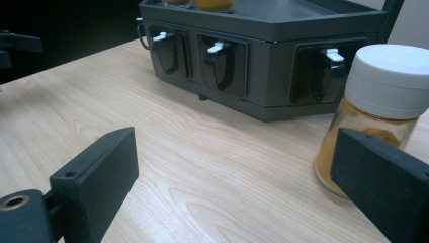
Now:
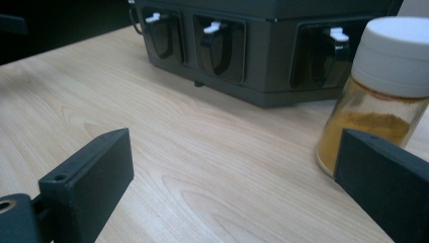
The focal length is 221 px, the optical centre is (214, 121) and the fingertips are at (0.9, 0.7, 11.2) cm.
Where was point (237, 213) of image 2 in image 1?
[239, 224]
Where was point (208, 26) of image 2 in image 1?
[212, 46]
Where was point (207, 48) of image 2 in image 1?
[211, 65]
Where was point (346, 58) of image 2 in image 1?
[342, 76]
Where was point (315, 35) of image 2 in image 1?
[312, 55]
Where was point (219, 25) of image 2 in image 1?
[222, 45]
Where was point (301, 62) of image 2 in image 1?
[299, 79]
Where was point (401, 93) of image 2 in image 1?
[389, 116]
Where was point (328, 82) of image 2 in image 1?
[326, 98]
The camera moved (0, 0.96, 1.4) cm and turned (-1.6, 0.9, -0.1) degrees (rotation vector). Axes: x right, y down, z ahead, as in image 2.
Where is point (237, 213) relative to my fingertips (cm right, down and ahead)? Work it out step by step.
In image 1: (239, 224)
Lens distortion: small
Corrected for the turn = (239, 224) rotated by (1.6, -0.9, 0.1) degrees = (235, 216)
Parallax in y = 216 − 213 = 3 px, too small to triangulate
Depth by eye ≈ 18.0 cm
Right of the camera = (x − centre x) × depth ÷ focal length = (237 − 214) × 18.0 ÷ 221 = 1.9 cm
Down from the camera = (y − centre y) × depth ÷ focal length = (213 − 121) × 18.0 ÷ 221 = 7.5 cm
Offset = (right, down, depth) − fingertips = (1.9, 7.5, 18.0) − (0.9, 0.7, 11.2) = (1.0, 6.8, 6.8) cm
Is that point where the fingertips would close? no
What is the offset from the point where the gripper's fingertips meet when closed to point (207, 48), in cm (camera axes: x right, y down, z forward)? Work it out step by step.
In image 1: (211, 65)
Lens distortion: small, but the parallax is too slight for a reliable depth
Depth by eye ≈ 25.2 cm
Right of the camera = (x − centre x) × depth ÷ focal length = (207 − 214) × 25.2 ÷ 221 = -0.8 cm
Down from the camera = (y − centre y) × depth ÷ focal length = (48 − 121) × 25.2 ÷ 221 = -8.3 cm
Offset = (right, down, depth) − fingertips = (-0.8, -8.3, 25.2) − (0.9, 0.7, 11.2) = (-1.7, -9.0, 14.0) cm
Is that point where the fingertips would close? no
